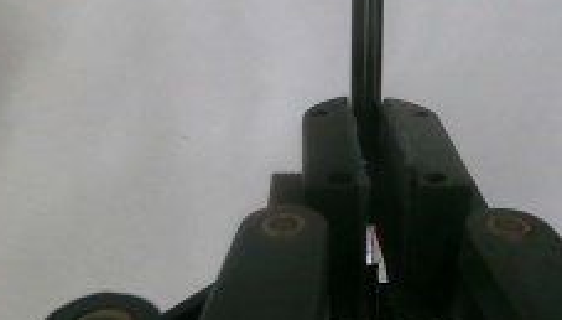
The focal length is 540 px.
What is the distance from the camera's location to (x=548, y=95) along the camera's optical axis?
168mm

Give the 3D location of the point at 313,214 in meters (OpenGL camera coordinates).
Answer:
(0.005, -0.009, -0.084)

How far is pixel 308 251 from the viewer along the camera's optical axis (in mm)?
74

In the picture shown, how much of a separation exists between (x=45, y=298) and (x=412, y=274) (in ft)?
0.393

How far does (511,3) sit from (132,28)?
4.64 inches

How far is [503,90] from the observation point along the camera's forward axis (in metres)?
0.168

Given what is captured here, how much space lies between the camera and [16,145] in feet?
0.539

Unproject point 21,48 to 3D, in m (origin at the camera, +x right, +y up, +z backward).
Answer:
(-0.075, 0.032, -0.166)

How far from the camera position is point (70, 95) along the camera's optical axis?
0.543 feet

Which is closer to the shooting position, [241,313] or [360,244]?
[241,313]

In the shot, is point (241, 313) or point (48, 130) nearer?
point (241, 313)

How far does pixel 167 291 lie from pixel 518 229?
11.4 cm

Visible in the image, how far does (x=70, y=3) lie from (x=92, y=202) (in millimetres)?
58

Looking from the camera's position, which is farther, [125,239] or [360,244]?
[125,239]

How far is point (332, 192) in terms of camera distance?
0.087 metres

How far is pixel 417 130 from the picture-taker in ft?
0.332

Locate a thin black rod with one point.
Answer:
[367, 11]

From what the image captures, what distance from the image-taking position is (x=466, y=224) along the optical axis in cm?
7.9
